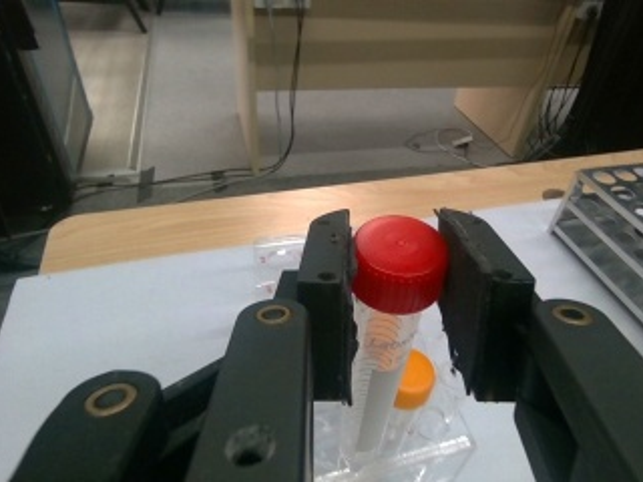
Input: Not the length, the width: how wide is the red cap seen at x=400, y=248? Measure in inches. Number only.
Output: 0.8
Input: What depth would a depth sensor at the camera report for the orange cap seen at x=418, y=376? Measure in inches. Number only.
Output: 6.3
